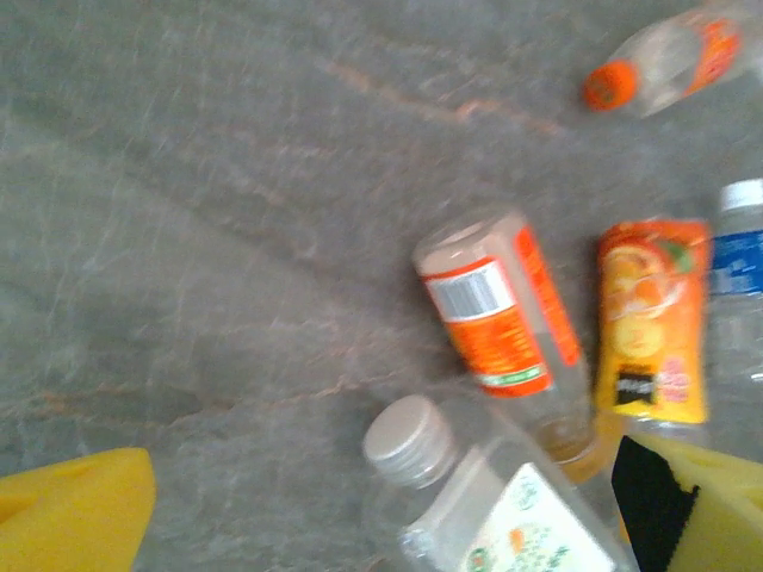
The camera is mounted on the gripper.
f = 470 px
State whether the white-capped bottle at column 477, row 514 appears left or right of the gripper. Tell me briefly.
Confirmed: right.
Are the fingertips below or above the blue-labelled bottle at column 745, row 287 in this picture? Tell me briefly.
The fingertips appear below the blue-labelled bottle at column 745, row 287 in the picture.
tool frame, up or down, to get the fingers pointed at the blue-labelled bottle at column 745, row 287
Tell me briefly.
You'd move down.
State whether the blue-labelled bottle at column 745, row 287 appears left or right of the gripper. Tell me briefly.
Confirmed: right.
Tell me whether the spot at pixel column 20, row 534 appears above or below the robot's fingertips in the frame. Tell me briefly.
The spot at pixel column 20, row 534 appears below the robot's fingertips in the frame.
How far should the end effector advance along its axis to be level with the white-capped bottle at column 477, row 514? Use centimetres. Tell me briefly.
It's 7.7 cm.
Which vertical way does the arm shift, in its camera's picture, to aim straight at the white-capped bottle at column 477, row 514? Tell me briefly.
Direction: down.
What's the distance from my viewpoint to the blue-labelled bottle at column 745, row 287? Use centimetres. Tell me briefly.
It's 35.7 cm away.
